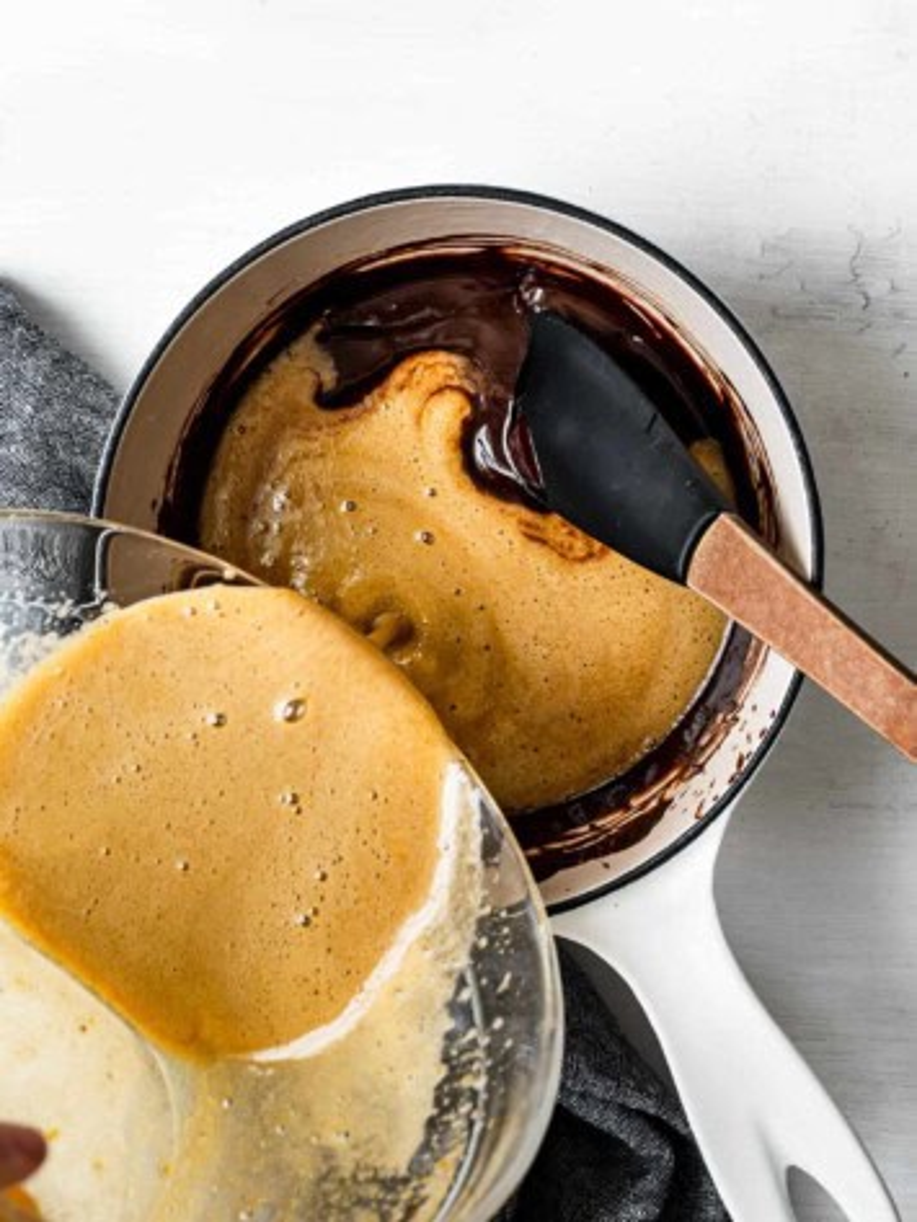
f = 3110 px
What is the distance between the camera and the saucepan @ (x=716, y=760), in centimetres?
about 82.0cm

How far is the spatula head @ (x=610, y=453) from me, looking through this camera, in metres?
about 0.786m

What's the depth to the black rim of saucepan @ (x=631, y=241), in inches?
about 30.4in

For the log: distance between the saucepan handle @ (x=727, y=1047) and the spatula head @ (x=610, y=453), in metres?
about 0.154m

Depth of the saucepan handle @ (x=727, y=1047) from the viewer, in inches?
about 31.2in

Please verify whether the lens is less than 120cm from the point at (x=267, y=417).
yes

